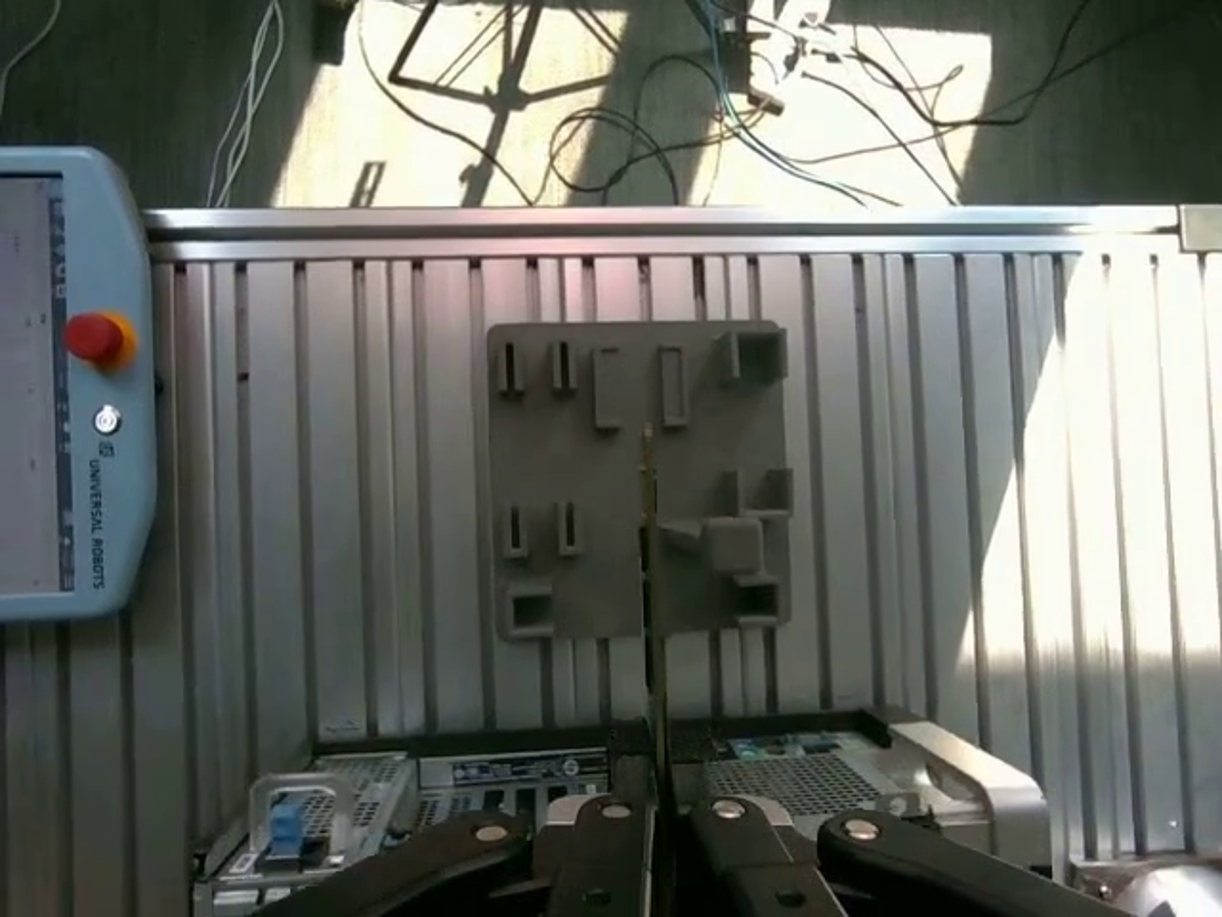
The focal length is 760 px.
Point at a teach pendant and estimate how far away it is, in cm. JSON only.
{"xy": [58, 383], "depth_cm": 46.8}
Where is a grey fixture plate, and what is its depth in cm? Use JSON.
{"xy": [575, 461], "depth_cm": 52.4}
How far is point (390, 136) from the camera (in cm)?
136.6
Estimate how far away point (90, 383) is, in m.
0.47
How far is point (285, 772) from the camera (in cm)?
50.0
